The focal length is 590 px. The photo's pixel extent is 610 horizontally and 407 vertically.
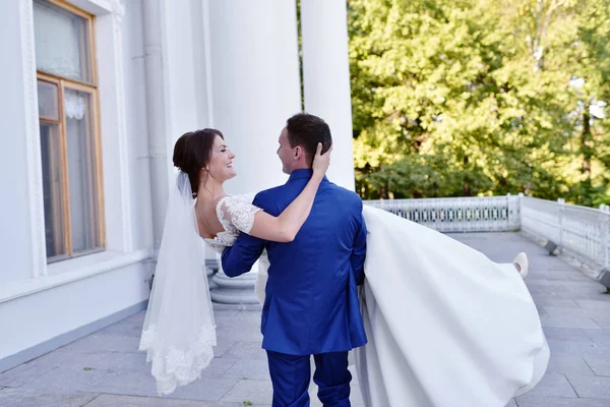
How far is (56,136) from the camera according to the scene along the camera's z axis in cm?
632

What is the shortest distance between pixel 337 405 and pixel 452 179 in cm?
1832

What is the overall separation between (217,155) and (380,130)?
17.4 metres

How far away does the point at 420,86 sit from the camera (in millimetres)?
18938

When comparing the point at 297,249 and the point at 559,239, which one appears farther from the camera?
the point at 559,239

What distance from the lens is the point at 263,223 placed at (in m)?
2.51

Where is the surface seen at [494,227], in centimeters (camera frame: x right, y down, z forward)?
(578, 73, 1814)

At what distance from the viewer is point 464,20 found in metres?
18.7

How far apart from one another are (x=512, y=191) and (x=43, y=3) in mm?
19288

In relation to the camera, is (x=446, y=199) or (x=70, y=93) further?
(x=446, y=199)

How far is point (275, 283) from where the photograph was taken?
2701 millimetres

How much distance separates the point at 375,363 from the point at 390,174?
1729 centimetres

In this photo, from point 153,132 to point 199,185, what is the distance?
4.65m

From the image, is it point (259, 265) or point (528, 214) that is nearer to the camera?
point (259, 265)

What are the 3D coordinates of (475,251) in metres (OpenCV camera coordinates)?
(0.82, 0.23, 2.88)

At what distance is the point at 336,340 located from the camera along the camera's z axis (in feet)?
8.79

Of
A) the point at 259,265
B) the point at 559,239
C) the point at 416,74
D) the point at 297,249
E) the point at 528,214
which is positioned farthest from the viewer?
the point at 416,74

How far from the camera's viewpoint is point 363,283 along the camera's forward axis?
9.62ft

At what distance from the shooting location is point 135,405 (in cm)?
404

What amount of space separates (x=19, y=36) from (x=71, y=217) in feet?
6.72

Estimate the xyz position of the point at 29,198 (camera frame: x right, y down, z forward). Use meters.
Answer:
(-2.49, -0.04, 5.39)

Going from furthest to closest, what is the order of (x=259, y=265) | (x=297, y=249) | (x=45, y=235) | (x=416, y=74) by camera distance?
1. (x=416, y=74)
2. (x=45, y=235)
3. (x=259, y=265)
4. (x=297, y=249)

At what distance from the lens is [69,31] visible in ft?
21.5
